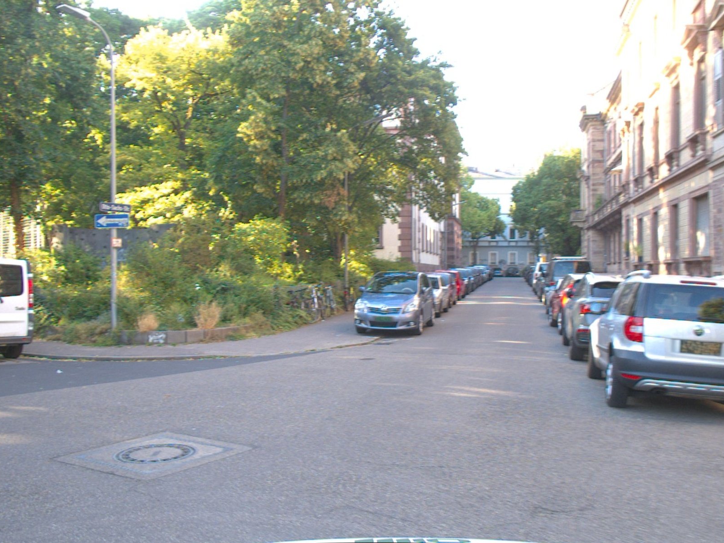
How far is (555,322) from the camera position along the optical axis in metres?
21.7

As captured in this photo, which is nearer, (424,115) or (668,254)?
(424,115)

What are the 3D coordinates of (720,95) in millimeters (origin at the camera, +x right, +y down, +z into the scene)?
(10269, -4809, 20746)

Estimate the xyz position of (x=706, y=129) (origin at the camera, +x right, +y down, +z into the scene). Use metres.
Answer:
(10.59, -4.17, 22.25)

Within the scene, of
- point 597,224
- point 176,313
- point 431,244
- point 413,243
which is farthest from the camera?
point 431,244

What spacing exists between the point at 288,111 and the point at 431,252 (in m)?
38.9

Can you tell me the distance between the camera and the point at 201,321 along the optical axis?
55.5 ft

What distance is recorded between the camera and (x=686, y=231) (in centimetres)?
2480

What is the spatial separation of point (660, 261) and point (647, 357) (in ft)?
72.5

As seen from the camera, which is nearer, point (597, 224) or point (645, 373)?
point (645, 373)

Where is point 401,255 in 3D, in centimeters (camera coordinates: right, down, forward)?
(285, -107, 5262)

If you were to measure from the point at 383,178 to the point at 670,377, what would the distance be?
24258 mm

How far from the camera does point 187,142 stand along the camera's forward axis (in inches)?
1778

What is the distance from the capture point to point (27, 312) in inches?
581

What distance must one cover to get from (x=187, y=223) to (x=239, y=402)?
13639 millimetres

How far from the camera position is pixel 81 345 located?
55.9ft

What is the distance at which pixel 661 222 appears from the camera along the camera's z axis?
94.1ft

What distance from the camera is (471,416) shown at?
27.0 feet

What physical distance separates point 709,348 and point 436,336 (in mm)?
11026

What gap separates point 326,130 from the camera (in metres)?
29.9

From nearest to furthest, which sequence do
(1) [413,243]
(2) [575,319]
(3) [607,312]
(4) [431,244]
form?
(3) [607,312]
(2) [575,319]
(1) [413,243]
(4) [431,244]

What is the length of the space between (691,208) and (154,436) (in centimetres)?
2454

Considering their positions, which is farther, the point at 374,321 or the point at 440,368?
the point at 374,321
